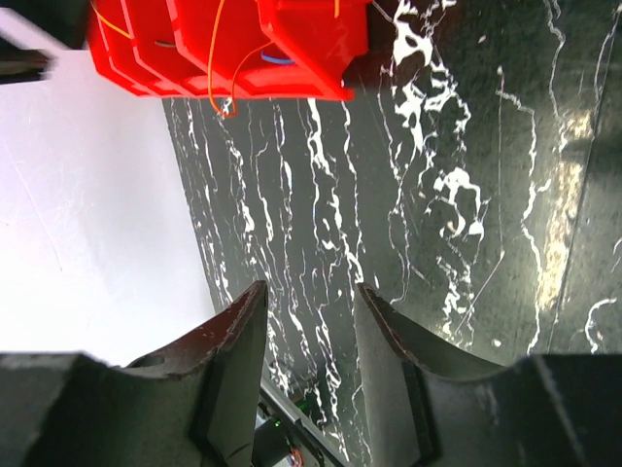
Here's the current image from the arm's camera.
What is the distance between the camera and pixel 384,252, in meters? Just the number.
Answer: 0.291
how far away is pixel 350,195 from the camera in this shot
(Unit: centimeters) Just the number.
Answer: 29.9
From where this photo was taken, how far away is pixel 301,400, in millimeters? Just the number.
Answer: 536
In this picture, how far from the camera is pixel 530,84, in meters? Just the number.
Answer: 0.171
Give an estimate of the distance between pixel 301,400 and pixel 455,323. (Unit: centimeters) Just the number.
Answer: 34.8
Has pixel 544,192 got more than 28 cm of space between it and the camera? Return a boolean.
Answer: False
